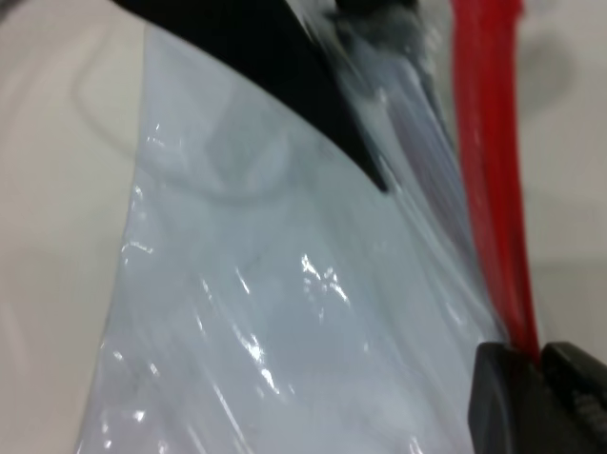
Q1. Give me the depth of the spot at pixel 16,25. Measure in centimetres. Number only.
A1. 33.1

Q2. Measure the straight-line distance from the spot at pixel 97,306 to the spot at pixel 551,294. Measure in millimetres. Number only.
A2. 207

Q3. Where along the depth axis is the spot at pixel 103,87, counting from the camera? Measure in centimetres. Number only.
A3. 30.7

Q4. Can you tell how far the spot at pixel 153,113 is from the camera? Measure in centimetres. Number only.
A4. 29.9

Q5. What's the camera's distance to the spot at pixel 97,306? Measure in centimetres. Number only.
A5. 28.7

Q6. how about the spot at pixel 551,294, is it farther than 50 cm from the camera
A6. No.

